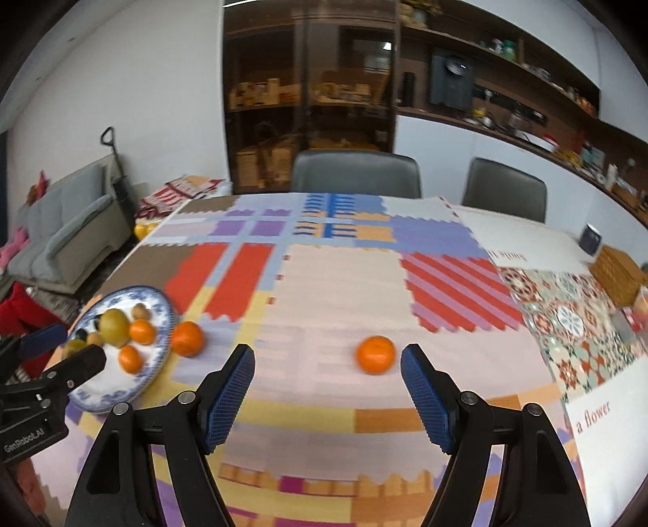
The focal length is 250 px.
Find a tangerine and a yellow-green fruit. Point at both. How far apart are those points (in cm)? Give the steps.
Tangerine: at (376, 352), depth: about 22.6 cm
Yellow-green fruit: at (116, 328), depth: about 21.9 cm
Offset in the image plane: about 30.5 cm
Depth offset = 22.6 - 21.9 = 0.7 cm
Distance = sqrt(offset in the image plane^2 + depth offset^2) = sqrt(30.5^2 + 0.7^2) = 30.5 cm
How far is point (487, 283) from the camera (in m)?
0.35
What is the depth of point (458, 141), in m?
0.90
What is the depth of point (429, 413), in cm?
7.5
